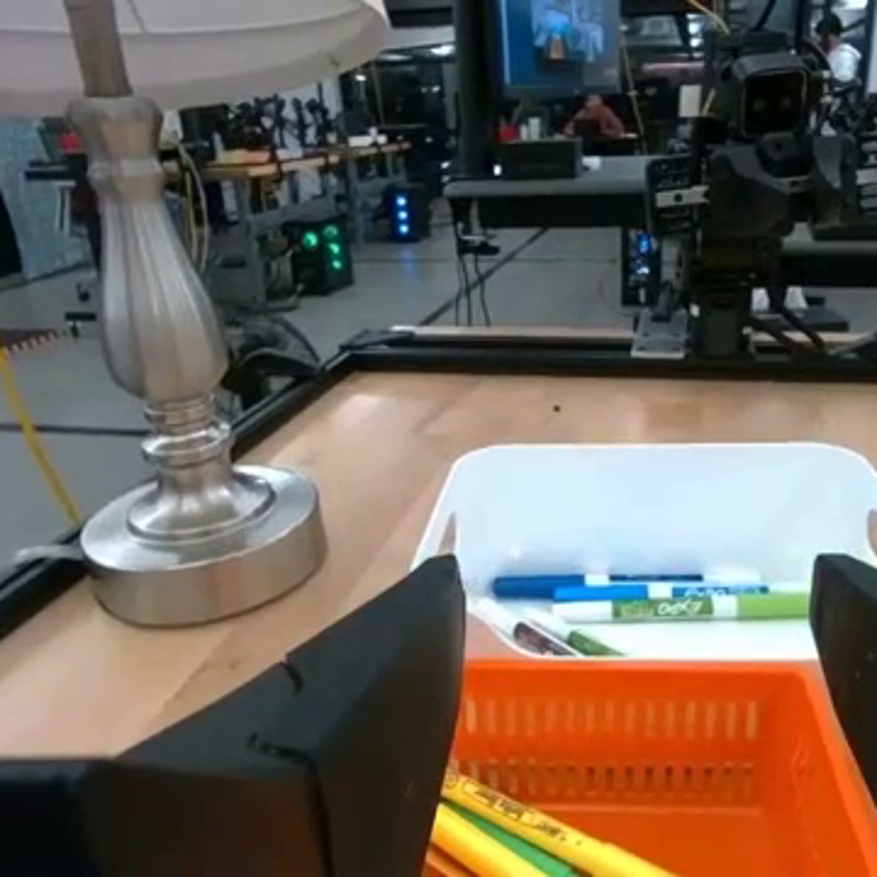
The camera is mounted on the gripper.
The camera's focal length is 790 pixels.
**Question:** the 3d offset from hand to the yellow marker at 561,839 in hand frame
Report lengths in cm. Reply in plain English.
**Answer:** The fingertips need to go 1.0 cm to the left, 14.7 cm down and 9.5 cm forward.

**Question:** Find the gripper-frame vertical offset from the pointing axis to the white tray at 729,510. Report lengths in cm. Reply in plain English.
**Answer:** The up/down offset of the white tray at 729,510 from the tool axis, in the tool frame, is 11.1 cm down.

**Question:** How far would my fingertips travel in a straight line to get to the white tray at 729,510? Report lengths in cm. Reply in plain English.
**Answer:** The gap is 29.8 cm.

